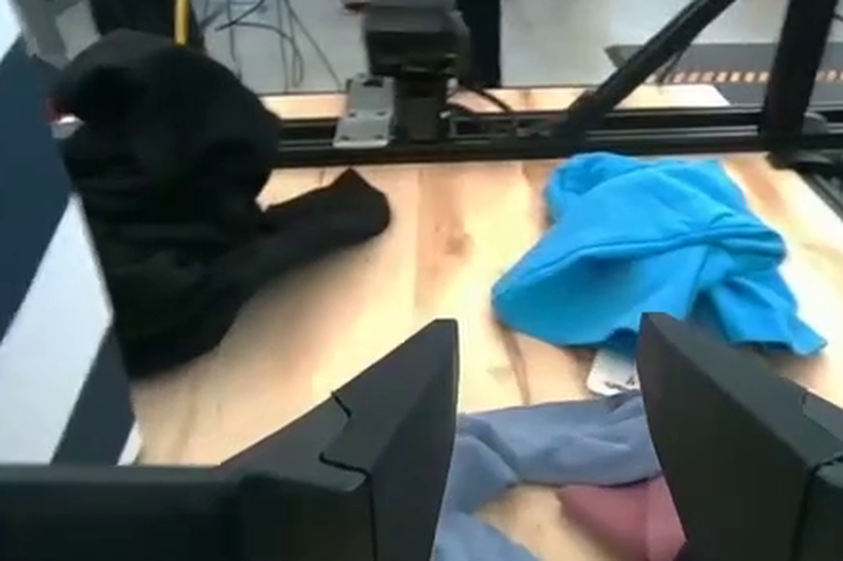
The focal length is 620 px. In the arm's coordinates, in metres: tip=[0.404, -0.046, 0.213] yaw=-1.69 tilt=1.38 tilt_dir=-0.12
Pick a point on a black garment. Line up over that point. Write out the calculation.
Black garment: at (171, 188)
Where the gripper would land: below the image
Gap right in the image ≈ -0.230 m
Gap up in the image ≈ 0.279 m
Image right, in the arm's axes = (cos(yaw), sin(yaw)) = (cos(-1.69), sin(-1.69)) = (-0.119, -0.993)
Image up, in the arm's axes = (-sin(yaw), cos(yaw)) = (0.993, -0.119)
Move = gap right × image right + gap up × image up = -0.230 × (-0.119, -0.993) + 0.279 × (0.993, -0.119) = (0.304, 0.195) m
Goal = tip + move = (0.404, -0.046) + (0.304, 0.195) = (0.708, 0.149) m
Distance to move = √(0.304² + 0.195²) = 0.361 m
Lined up to begin with (within 0.02 m)? 0.361 ≥ 0.02, so no
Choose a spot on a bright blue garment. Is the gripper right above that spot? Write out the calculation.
Bright blue garment: at (650, 247)
Where the gripper would land: below the image
Gap right in the image ≈ 0.082 m
Gap up in the image ≈ 0.248 m
Image right, in the arm's axes = (cos(yaw), sin(yaw)) = (cos(-1.69), sin(-1.69)) = (-0.119, -0.993)
Image up, in the arm's axes = (-sin(yaw), cos(yaw)) = (0.993, -0.119)
Move = gap right × image right + gap up × image up = 0.082 × (-0.119, -0.993) + 0.248 × (0.993, -0.119) = (0.237, -0.111) m
Goal = tip + move = (0.404, -0.046) + (0.237, -0.111) = (0.641, -0.157) m
Distance to move = √(0.237² + (-0.111)²) = 0.262 m
Lined up (within 0.02 m)? 0.262 ≥ 0.02, so no
